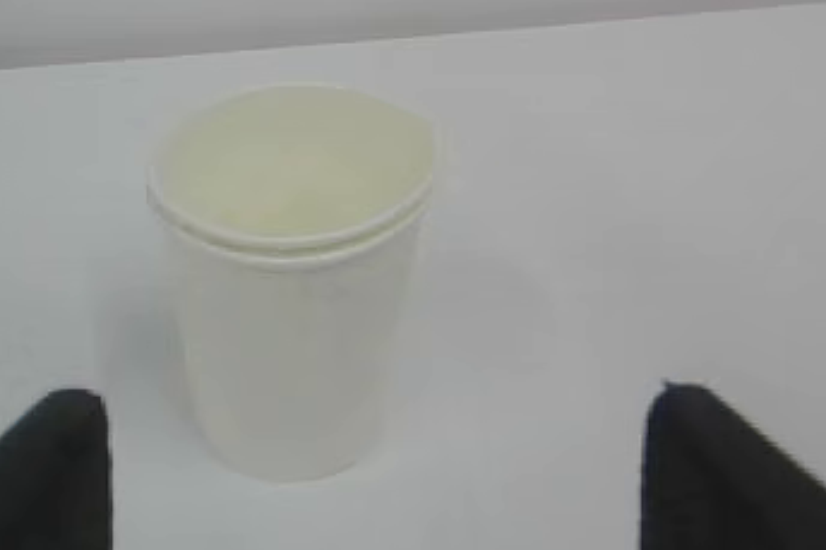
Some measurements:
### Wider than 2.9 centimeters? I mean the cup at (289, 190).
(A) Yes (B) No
(A) Yes

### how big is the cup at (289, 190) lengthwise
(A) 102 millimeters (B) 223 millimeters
(A) 102 millimeters

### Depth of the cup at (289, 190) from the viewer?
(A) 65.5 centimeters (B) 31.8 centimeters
(B) 31.8 centimeters

